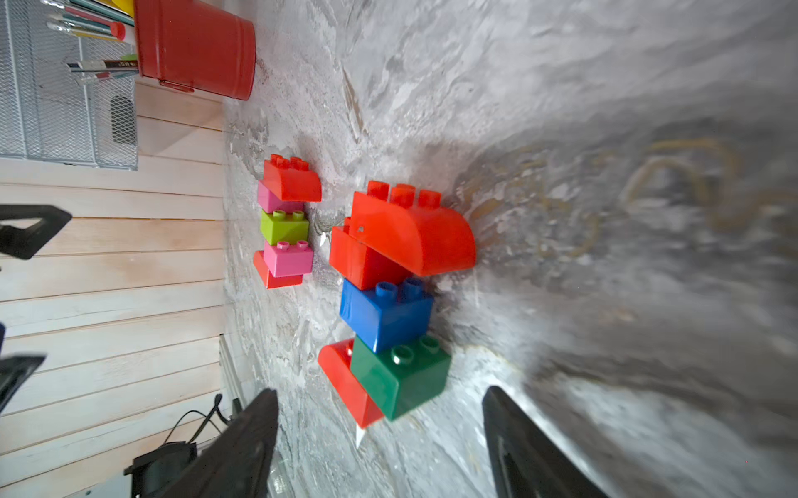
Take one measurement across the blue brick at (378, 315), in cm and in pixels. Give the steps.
Actual span ≈ 4.2 cm
Edges: (341, 316), (430, 314)
Span in pixels = √((430 − 341)² + (316 − 314)²) = 89 px
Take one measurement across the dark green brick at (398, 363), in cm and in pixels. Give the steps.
Actual span ≈ 3.7 cm
Edges: (365, 389), (433, 338)
Span in pixels = √((433 − 365)² + (389 − 338)²) = 85 px
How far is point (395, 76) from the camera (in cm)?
14.8
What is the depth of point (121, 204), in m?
0.520
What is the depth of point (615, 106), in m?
0.077
